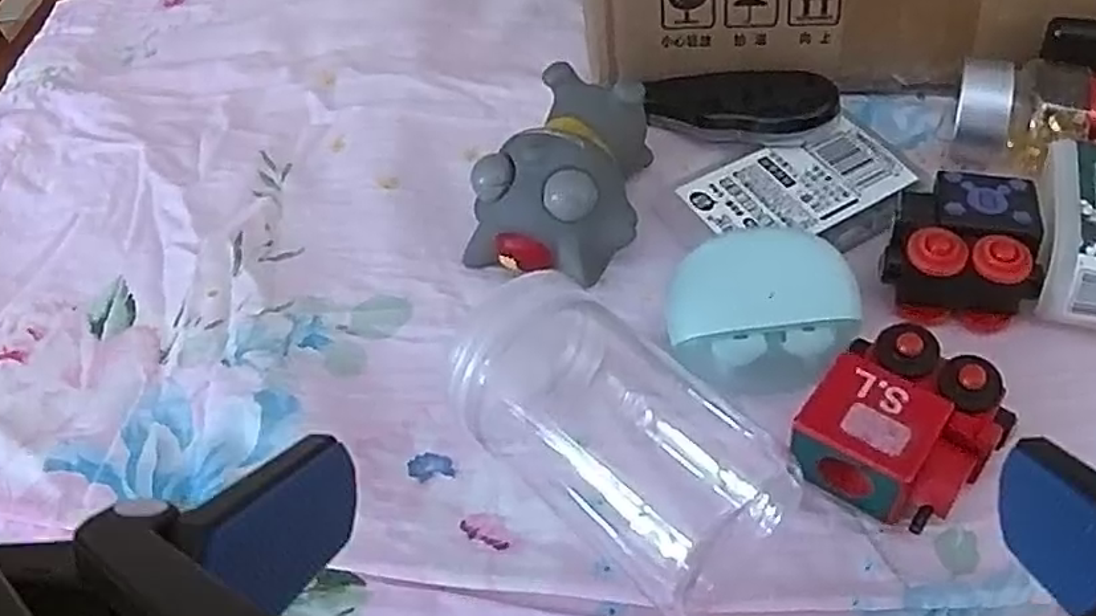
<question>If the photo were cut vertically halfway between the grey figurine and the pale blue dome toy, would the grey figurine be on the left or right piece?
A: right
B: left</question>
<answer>B</answer>
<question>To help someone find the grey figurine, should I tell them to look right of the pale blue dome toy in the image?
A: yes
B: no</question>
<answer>B</answer>
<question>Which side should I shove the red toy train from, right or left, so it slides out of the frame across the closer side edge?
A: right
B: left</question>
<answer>B</answer>
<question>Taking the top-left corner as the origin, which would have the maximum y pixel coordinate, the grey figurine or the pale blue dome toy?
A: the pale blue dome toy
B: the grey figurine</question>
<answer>A</answer>
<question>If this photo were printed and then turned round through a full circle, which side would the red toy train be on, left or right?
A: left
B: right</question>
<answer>B</answer>
